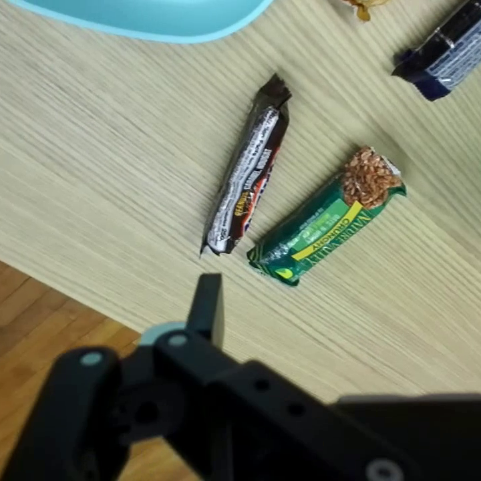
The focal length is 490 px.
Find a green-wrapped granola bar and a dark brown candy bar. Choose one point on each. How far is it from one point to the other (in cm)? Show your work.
Green-wrapped granola bar: at (321, 230), depth ≈ 35.7 cm
Dark brown candy bar: at (247, 178), depth ≈ 32.4 cm
Difference in the image plane ≈ 6.3 cm
Depth difference = 35.7 - 32.4 = 3.3 cm
Total distance = √(difference in the image plane² + depth difference²) = √(6.3² + 3.3²) = 7.1 cm
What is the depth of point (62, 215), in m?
0.36
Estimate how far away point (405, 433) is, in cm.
8.9
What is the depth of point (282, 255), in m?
0.37
